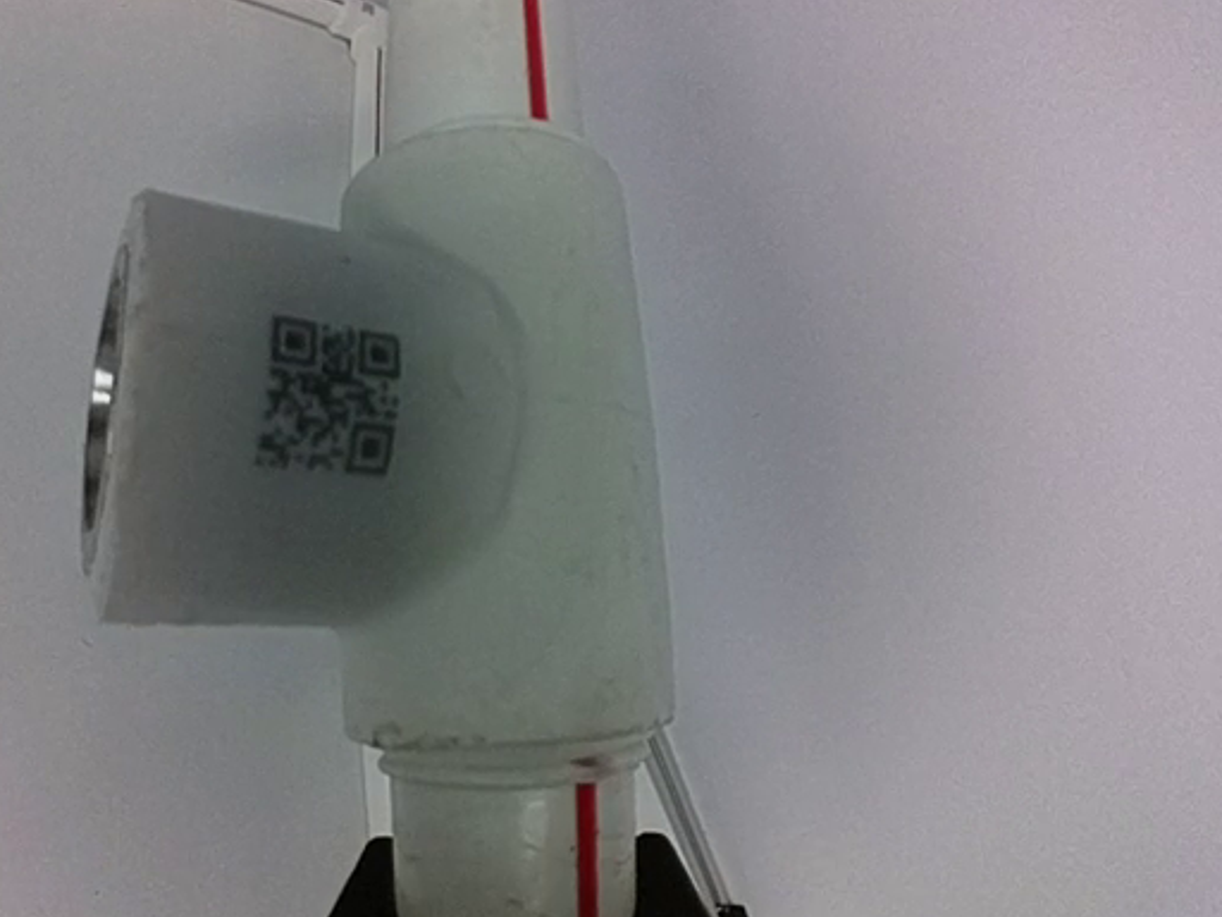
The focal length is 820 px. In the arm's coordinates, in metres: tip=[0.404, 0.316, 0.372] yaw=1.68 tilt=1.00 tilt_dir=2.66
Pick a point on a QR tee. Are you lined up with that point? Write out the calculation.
QR tee: at (459, 478)
Spot straight below the gripper: (57, 720)
Gap right in the picture ~ -0.034 m (measured parallel to the ground, though from here the point appears right of the landing spot)
Gap up in the picture ~ 0.038 m
Picture right, in the arm's axes = (cos(yaw), sin(yaw)) = (cos(1.68), sin(1.68)) = (-0.109, 0.994)
Picture up, in the arm's axes = (-sin(yaw), cos(yaw)) = (-0.994, -0.109)
Move = gap right * picture right + gap up * picture up = -0.034 * (-0.109, 0.994) + 0.038 * (-0.994, -0.109) = (-0.034, -0.038) m
Goal = tip + move = (0.404, 0.316) + (-0.034, -0.038) = (0.370, 0.278) m
Distance to move = sqrt((-0.034)**2 + (-0.038)**2) = 0.051 m
Lined up (within 0.02 m)? 0.051 >= 0.02, so no
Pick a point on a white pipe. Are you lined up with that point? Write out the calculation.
White pipe: at (476, 8)
Spot straight below the gripper: (57, 720)
Gap right in the picture ~ -0.031 m (measured parallel to the ground, though from here the point appears right of the landing spot)
Gap up in the picture ~ 0.096 m
Picture right, in the arm's axes = (cos(yaw), sin(yaw)) = (cos(1.68), sin(1.68)) = (-0.109, 0.994)
Picture up, in the arm's axes = (-sin(yaw), cos(yaw)) = (-0.994, -0.109)
Move = gap right * picture right + gap up * picture up = -0.031 * (-0.109, 0.994) + 0.096 * (-0.994, -0.109) = (-0.092, -0.041) m
Goal = tip + move = (0.404, 0.316) + (-0.092, -0.041) = (0.312, 0.275) m
Distance to move = sqrt((-0.092)**2 + (-0.041)**2) = 0.101 m
Lined up (within 0.02 m)? 0.101 >= 0.02, so no
